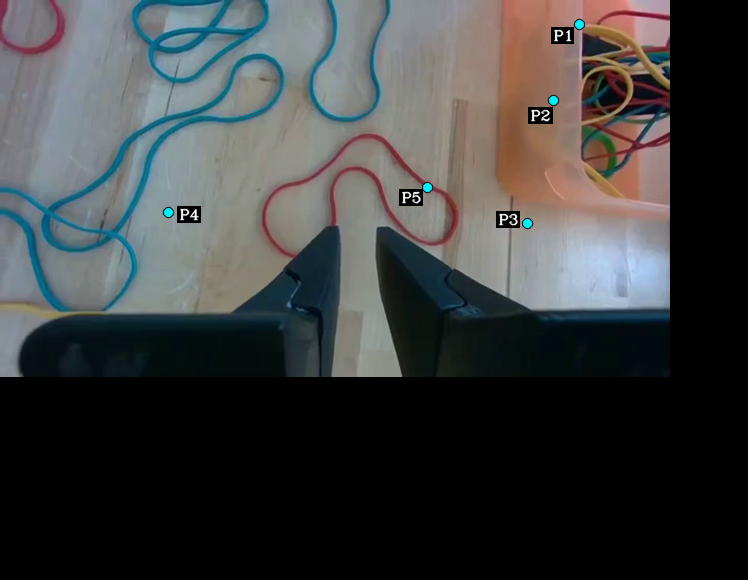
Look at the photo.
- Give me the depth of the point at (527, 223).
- 8.4 inches
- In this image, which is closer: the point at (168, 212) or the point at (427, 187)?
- the point at (168, 212)
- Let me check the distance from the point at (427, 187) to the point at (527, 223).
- 2.7 inches
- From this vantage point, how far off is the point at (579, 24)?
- 6.2 inches
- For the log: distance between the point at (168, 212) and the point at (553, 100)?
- 8.0 inches
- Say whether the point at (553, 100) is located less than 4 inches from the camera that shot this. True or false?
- false
